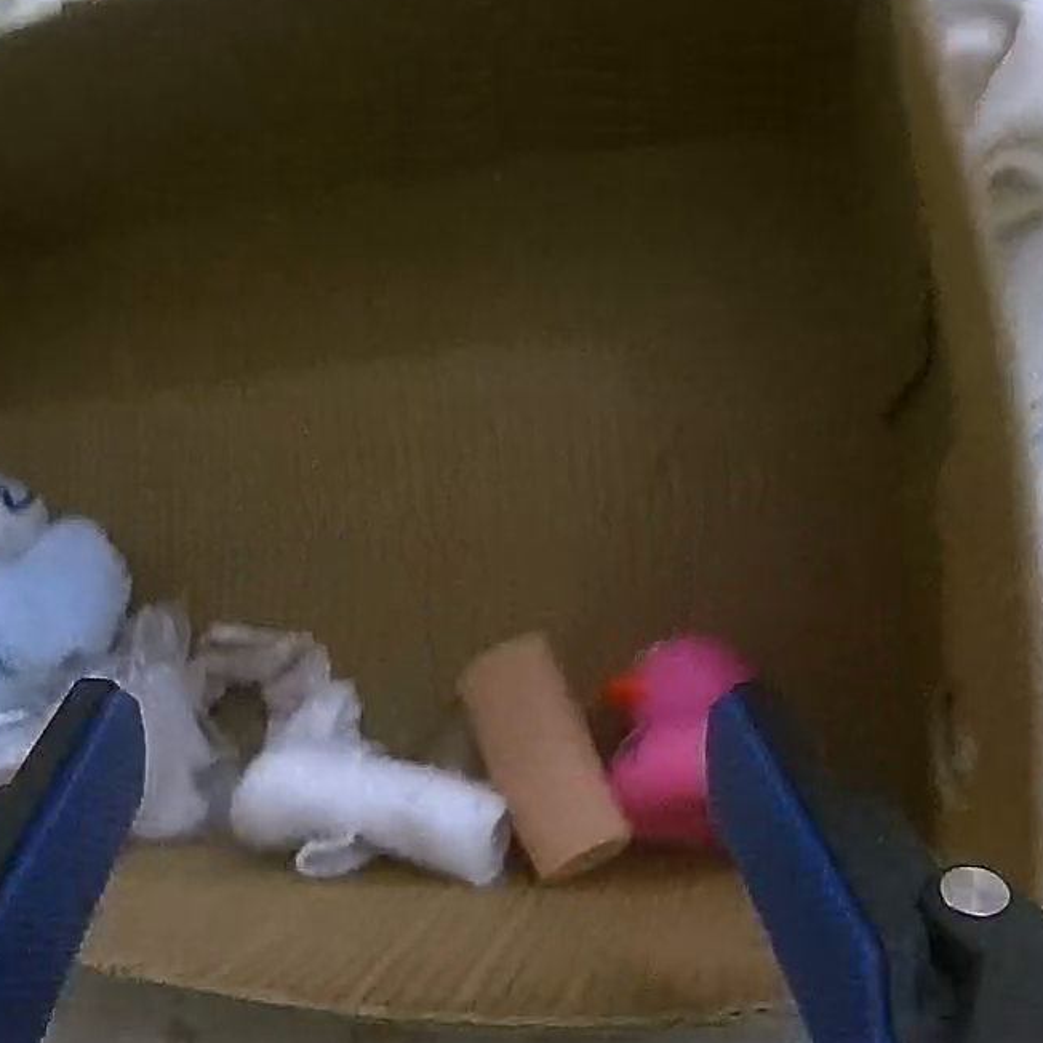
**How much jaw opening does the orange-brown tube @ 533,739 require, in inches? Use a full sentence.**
Side to side, the width of the orange-brown tube @ 533,739 is about 0.9 inches.

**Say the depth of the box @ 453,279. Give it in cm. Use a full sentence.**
The z-distance from the camera to the box @ 453,279 is 25.3 centimeters.

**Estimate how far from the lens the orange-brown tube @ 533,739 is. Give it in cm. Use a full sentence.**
The depth of the orange-brown tube @ 533,739 is 19.6 centimeters.

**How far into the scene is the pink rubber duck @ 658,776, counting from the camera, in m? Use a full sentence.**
Looking through the camera, the pink rubber duck @ 658,776 is about 0.180 meters away.

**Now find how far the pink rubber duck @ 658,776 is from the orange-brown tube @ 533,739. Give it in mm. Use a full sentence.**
distance from the orange-brown tube @ 533,739 to the pink rubber duck @ 658,776 is roughly 28 millimeters

